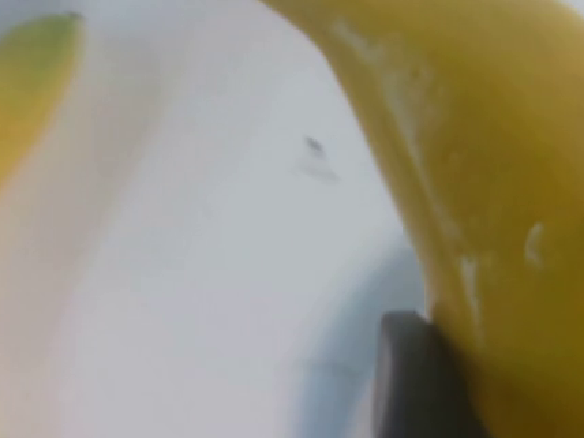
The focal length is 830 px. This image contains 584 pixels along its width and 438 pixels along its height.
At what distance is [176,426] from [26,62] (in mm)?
139

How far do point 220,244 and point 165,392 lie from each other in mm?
57

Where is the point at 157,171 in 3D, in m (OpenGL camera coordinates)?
(-0.050, 0.018, -0.303)

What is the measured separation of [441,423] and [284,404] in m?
0.216

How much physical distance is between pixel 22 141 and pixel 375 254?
131 millimetres

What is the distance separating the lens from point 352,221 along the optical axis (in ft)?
0.982

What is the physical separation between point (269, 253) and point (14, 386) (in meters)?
0.106

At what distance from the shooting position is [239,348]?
298mm

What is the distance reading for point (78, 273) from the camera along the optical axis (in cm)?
30.1

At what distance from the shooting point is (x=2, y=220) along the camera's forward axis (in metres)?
0.303

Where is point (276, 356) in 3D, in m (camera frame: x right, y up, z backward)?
(-0.006, -0.050, -0.297)

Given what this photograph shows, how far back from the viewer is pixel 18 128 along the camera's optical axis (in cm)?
28.2

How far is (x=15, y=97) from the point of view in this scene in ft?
0.915

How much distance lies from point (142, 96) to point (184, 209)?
0.045 meters

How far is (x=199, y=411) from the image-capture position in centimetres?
29.7

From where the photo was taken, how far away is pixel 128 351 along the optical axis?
0.299 meters

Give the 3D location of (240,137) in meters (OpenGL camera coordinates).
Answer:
(-0.019, 0.030, -0.302)

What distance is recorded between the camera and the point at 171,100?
0.303 metres
